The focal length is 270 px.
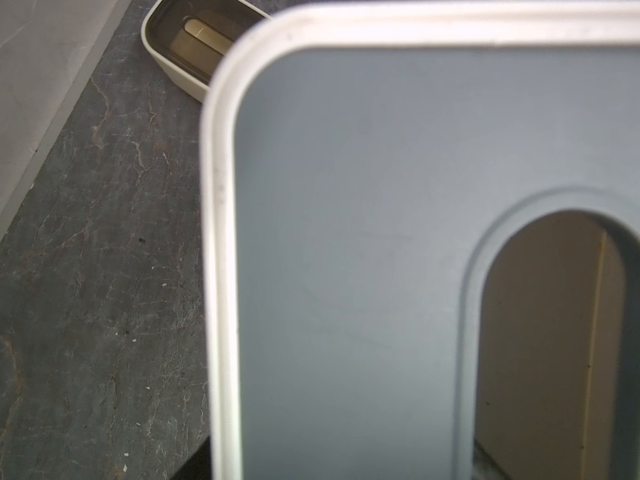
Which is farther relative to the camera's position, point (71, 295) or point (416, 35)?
point (71, 295)

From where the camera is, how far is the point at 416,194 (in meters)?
0.048

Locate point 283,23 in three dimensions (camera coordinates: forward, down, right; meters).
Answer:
(0.046, -0.035, -0.006)

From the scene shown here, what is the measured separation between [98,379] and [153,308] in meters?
0.100

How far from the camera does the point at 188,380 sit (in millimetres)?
355

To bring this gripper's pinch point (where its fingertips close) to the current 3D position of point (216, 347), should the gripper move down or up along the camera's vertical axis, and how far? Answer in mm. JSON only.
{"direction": "up", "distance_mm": 29}

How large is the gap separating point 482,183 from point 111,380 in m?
0.457

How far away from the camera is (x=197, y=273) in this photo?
36.7 centimetres

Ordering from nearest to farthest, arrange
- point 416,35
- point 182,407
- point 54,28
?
point 416,35, point 182,407, point 54,28

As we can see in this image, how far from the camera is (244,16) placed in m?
0.332

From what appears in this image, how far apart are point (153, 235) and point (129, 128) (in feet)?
0.487

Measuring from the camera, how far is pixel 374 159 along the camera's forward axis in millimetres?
48

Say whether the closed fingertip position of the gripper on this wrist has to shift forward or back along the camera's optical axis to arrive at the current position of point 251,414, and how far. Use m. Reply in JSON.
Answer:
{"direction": "back", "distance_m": 0.046}

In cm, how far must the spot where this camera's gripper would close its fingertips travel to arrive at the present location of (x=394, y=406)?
5.1

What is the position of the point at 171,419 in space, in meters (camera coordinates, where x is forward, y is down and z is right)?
(0.351, 0.205, -0.179)

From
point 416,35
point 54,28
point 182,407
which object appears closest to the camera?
point 416,35

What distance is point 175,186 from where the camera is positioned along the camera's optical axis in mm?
380

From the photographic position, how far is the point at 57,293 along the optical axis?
0.373 metres

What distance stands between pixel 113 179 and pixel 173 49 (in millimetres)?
181

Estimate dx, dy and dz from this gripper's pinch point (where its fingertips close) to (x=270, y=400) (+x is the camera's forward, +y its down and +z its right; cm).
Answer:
(-4.6, -2.0, -1.6)

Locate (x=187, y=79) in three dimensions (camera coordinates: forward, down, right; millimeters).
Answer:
(333, -183, -159)

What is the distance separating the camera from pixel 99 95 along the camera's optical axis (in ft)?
1.307

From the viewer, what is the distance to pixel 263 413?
0.166ft

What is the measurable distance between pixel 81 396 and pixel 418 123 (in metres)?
0.482

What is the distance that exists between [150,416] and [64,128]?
0.379 m

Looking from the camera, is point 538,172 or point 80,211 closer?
point 538,172

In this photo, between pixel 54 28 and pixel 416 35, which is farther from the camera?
pixel 54 28
